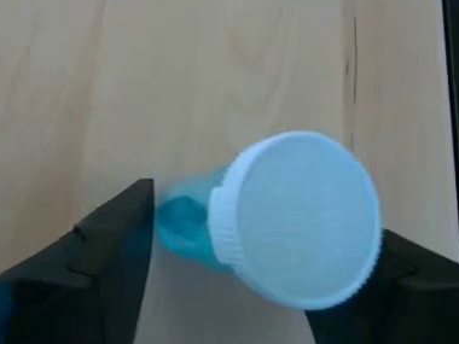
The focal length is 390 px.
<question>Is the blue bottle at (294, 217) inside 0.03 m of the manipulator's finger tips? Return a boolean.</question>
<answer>false</answer>
